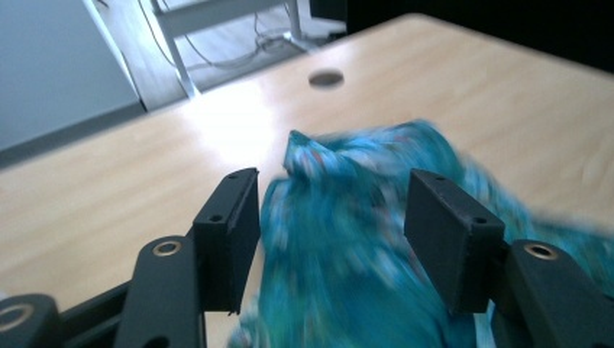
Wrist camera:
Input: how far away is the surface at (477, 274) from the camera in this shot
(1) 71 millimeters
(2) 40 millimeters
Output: 1
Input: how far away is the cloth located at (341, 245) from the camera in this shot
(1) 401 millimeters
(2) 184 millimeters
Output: 2
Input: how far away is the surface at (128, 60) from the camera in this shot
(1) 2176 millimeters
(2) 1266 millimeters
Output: 1
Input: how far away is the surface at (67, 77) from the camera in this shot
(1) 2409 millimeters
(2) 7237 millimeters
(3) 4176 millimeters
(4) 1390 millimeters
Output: 4
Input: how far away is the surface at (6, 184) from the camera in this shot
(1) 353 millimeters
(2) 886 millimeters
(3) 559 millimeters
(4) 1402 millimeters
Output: 1
